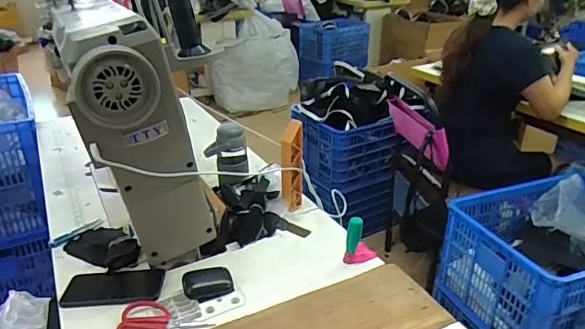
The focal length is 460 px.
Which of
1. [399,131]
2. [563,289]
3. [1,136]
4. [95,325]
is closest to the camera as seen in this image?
[95,325]

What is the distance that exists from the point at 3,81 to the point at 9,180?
0.741m

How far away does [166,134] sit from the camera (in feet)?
2.503

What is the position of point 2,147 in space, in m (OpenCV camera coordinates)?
(-1.006, -0.059, 1.602)

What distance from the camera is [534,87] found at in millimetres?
1638

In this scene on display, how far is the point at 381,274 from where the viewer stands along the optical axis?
873 mm

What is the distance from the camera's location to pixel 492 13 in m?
1.721

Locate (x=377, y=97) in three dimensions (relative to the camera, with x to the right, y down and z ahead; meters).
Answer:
(0.452, -0.359, 2.468)

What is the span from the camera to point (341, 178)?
2.393m

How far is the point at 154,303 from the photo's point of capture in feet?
2.622

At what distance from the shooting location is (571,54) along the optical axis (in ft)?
6.117

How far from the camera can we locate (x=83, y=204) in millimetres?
1153

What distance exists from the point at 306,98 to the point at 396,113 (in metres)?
0.594

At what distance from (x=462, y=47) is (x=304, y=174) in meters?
1.028

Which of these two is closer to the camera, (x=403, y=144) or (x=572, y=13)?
(x=572, y=13)

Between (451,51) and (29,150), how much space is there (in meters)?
1.593

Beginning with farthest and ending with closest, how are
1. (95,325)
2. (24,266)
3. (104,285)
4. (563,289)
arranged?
(24,266) → (563,289) → (104,285) → (95,325)

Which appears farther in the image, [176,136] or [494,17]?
[494,17]

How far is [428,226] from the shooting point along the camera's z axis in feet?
6.129

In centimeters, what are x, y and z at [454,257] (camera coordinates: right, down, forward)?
(57.1, 32.6, 162.7)

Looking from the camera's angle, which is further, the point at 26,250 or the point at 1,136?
the point at 26,250

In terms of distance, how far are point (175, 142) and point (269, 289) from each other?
31.5 cm

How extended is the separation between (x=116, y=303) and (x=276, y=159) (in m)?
0.592
